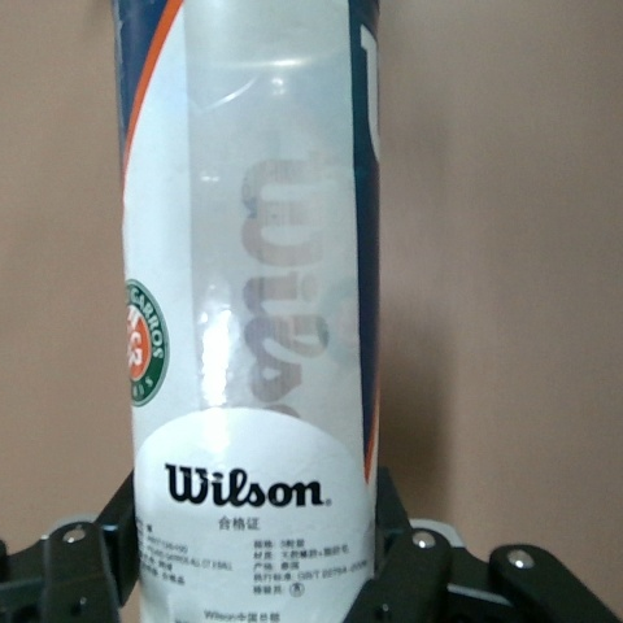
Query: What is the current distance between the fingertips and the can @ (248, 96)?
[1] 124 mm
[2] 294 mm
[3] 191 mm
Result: [1] 124 mm
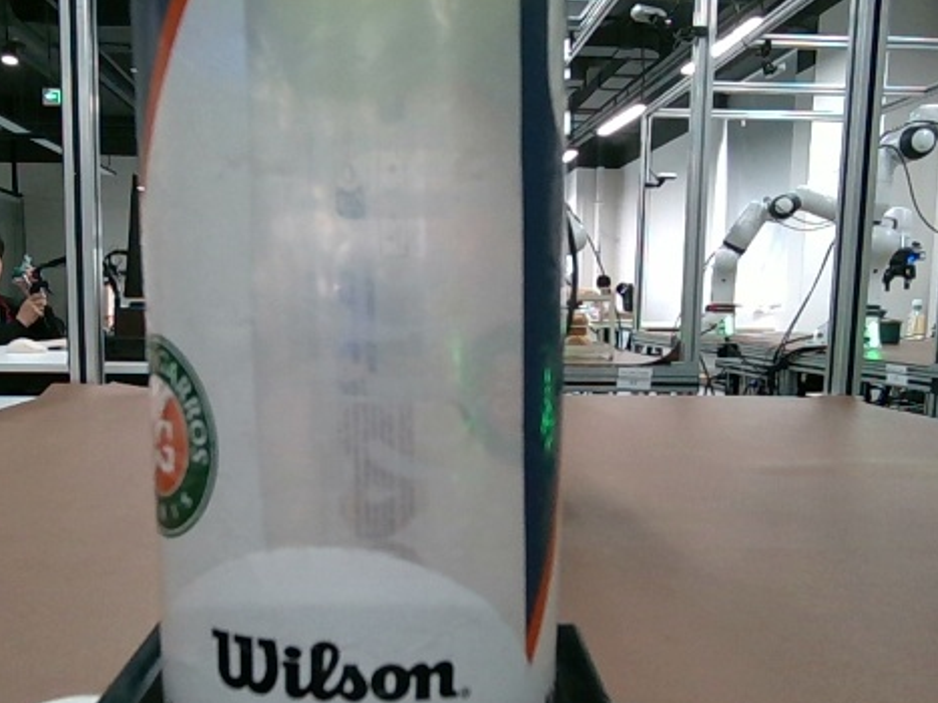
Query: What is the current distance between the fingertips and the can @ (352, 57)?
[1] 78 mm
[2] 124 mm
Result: [2] 124 mm
